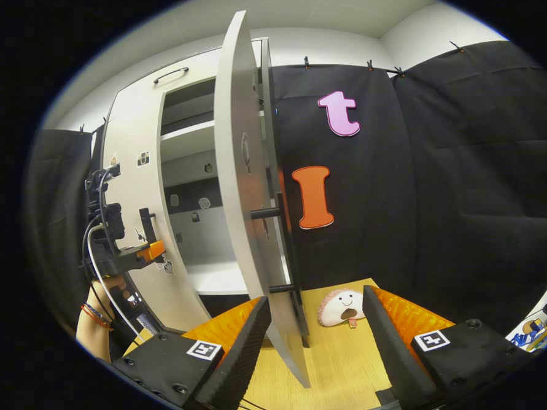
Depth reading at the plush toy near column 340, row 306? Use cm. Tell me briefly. Roughly 64.3 centimeters.
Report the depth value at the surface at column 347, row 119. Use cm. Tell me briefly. Roughly 91.8 centimeters.
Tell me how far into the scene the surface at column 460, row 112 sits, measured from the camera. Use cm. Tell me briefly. 52.6 centimeters or so.
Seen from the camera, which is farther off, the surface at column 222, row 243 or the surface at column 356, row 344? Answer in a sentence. That's the surface at column 222, row 243.
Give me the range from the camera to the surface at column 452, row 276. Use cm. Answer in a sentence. Its depth is about 68.9 centimeters.
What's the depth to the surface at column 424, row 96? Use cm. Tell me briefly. 72.3 centimeters, roughly.
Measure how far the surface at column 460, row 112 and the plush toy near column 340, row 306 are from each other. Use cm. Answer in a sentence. It comes to 121.3 centimeters.
